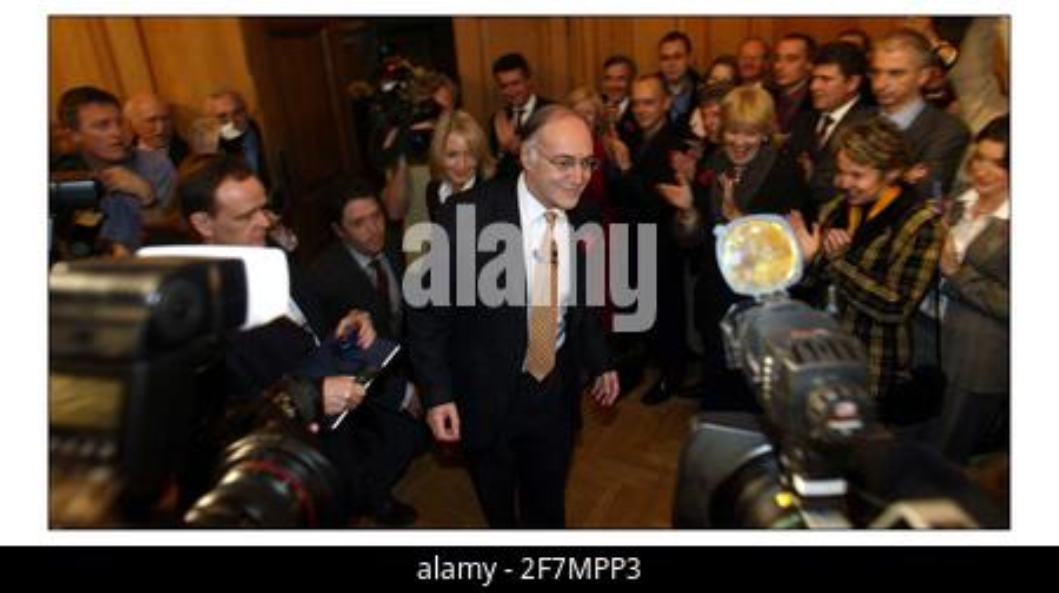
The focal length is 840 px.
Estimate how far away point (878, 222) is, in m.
2.285
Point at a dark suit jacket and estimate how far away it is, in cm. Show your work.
Pixel: (495, 332)
Edge pixels: (485, 448), (502, 180)
Size in pixels = √((502 − 485)² + (448 − 180)²) = 269 px
True size ≈ 70.7 cm
Distance from the camera = focal length × true size / size in pixels = 840 × 70.7 / 269 = 220.8 cm
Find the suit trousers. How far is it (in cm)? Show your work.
Pixel: (528, 460)
Edge pixels: (511, 525), (556, 368)
Size in pixels = √((556 − 511)² + (525 − 368)²) = 163 px
True size ≈ 46.2 cm
Distance from the camera = focal length × true size / size in pixels = 840 × 46.2 / 163 = 238.1 cm
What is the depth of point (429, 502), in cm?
305.1
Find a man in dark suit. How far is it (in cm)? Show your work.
Pixel: (516, 337)
Edge pixels: (497, 525), (540, 111)
Size in pixels = √((540 − 497)² + (525 − 111)²) = 416 px
True size ≈ 110.2 cm
Distance from the camera = focal length × true size / size in pixels = 840 × 110.2 / 416 = 222.5 cm
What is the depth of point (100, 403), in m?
1.176
